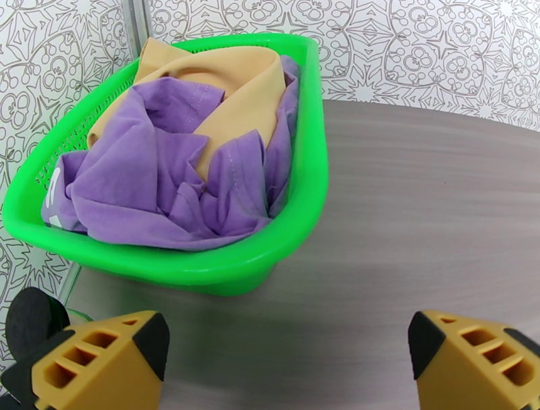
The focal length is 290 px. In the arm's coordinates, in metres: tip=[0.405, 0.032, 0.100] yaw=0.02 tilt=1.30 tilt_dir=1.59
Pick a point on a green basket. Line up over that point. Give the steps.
Green basket: pixel (202, 270)
Going straight down, the gripper lands at: (283, 381)
Gap right in the picture ≈ -0.033 m
Gap up in the picture ≈ 0.030 m
Picture right, in the arm's axes = (cos(yaw), sin(yaw)) = (cos(0.02), sin(0.02)) = (1.000, 0.020)
Picture up, in the arm's axes = (-sin(yaw), cos(yaw)) = (-0.020, 1.000)
Move = gap right × picture right + gap up × picture up = -0.033 × (1.000, 0.020) + 0.030 × (-0.020, 1.000) = (-0.034, 0.029) m
Target = tip + move = (0.405, 0.032) + (-0.034, 0.029) = (0.371, 0.061) m
Length of the move = √((-0.034)² + 0.029²) = 0.045 m
Lined up already (within 0.02 m)? 0.045 ≥ 0.02, so no
